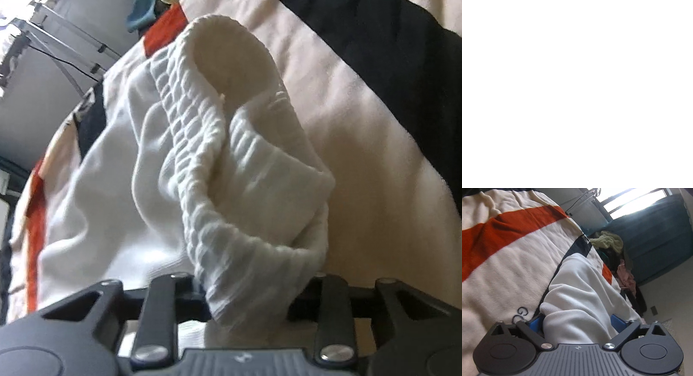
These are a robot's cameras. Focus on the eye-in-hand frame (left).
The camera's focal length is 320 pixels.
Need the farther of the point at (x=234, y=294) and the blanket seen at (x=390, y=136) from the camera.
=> The blanket seen at (x=390, y=136) lies farther out.
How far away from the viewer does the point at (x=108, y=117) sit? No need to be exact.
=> 48 centimeters.
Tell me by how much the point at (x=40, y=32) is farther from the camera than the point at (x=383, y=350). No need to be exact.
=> The point at (x=40, y=32) is 112 centimeters farther back.
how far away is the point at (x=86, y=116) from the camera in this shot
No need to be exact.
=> 53 centimeters, roughly.
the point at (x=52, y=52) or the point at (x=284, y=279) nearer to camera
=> I'd say the point at (x=284, y=279).
